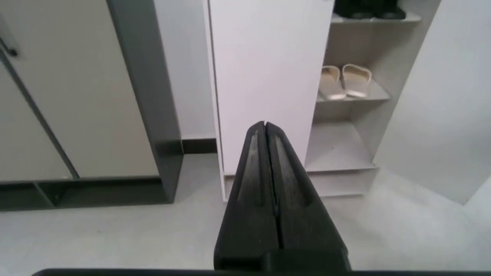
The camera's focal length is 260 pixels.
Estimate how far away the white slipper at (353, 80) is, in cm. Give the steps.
Actual span ≈ 7.5 cm
Edges: (342, 78), (368, 83)
Apparent span = √((368 - 342)² + (83 - 78)²) = 26 px
Depth = focal length × actual span / apparent span = 260 × 7.5 / 26 = 75.0 cm
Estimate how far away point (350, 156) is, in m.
0.832
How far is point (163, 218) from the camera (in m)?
0.836
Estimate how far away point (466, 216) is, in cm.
85.5
